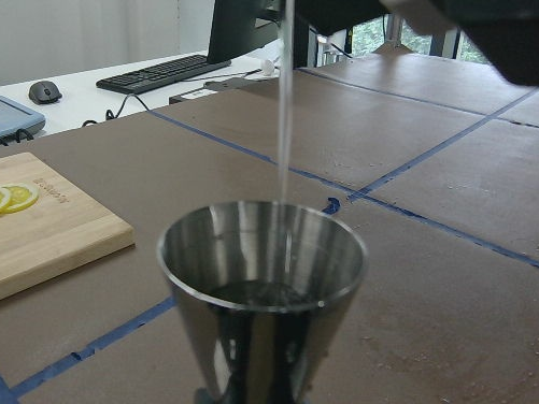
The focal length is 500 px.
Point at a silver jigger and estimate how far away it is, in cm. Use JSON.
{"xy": [264, 290], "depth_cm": 17.8}
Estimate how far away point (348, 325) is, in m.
0.37
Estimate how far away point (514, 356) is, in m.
0.34
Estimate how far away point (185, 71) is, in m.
1.44
